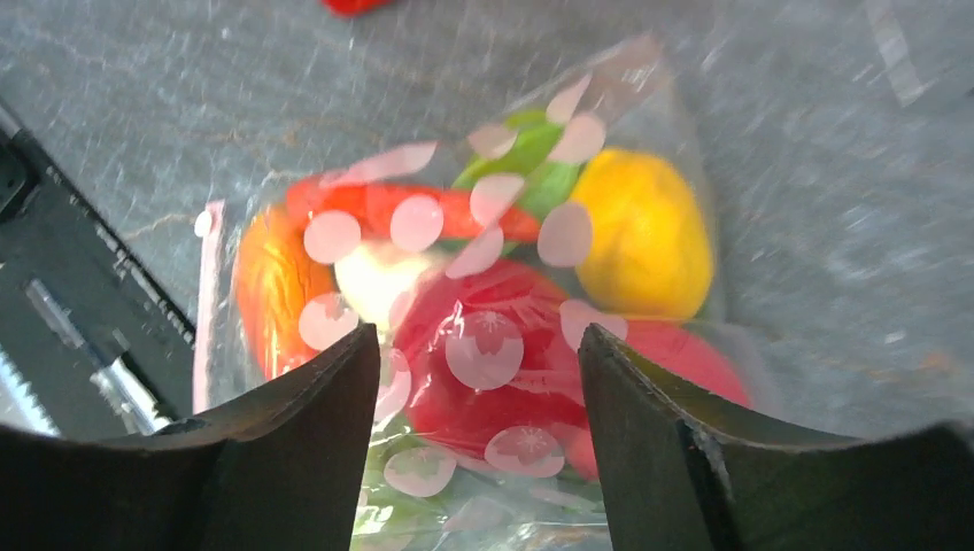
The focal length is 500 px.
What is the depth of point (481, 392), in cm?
17.8
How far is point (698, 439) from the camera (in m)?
0.068
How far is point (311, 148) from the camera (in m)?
0.330
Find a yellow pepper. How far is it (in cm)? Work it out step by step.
Position in the image: (643, 272)
Opposite edges: (636, 153), (649, 314)
Apparent size = sqrt((649 - 636)^2 + (314 - 153)^2) = 162 px
True size ≈ 7.2 cm
Depth = focal length * true size / apparent size = 500 * 7.2 / 162 = 22.2 cm
